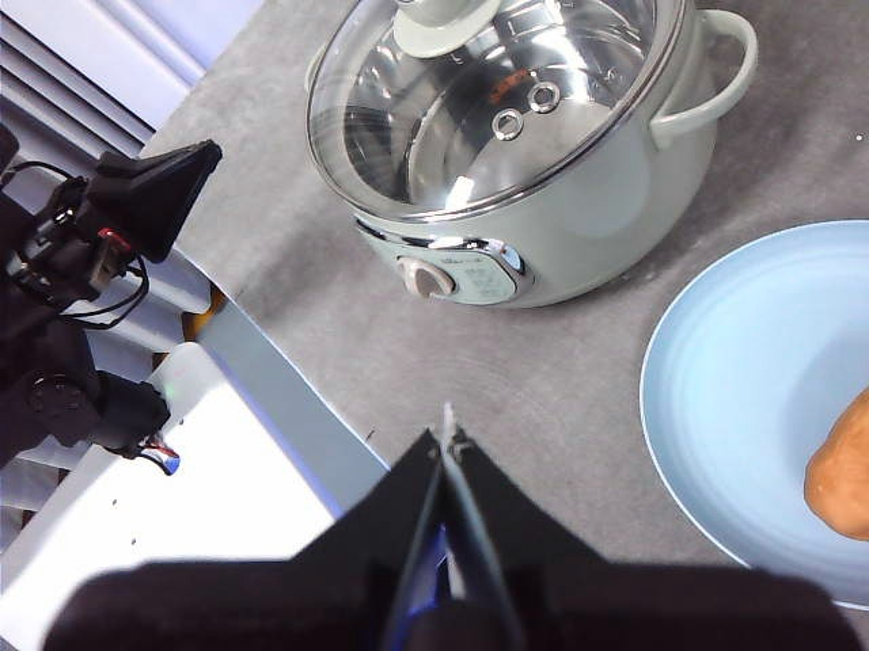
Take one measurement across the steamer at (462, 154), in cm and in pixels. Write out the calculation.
True span: about 24.6 cm
Endpoints: (311, 154), (712, 154)
Span in pixels = 712 - 311 = 401 px
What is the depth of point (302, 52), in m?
0.683
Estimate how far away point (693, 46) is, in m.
0.311
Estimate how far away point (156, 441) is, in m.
0.633
